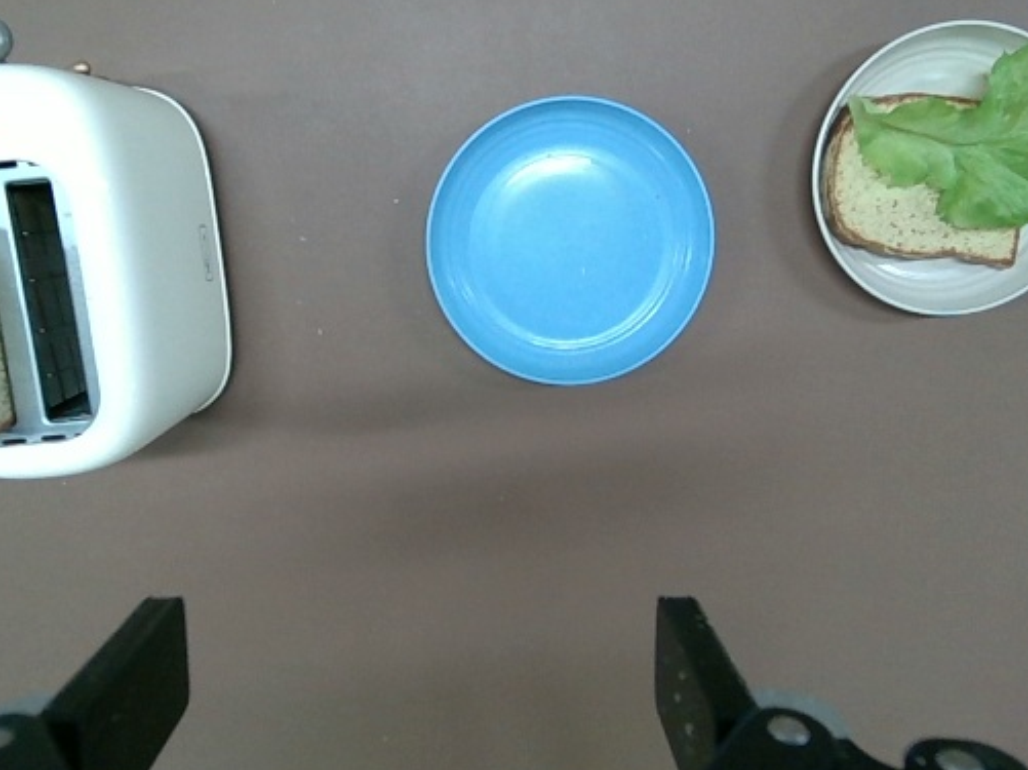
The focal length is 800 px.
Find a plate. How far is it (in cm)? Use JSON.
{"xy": [571, 222], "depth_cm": 56.4}
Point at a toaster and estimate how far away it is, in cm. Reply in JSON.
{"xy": [83, 175], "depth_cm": 41.0}
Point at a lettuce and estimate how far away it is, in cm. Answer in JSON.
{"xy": [1004, 159], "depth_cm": 53.6}
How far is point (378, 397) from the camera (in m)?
0.590
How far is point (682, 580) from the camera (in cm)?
60.7
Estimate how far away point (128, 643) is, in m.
0.130
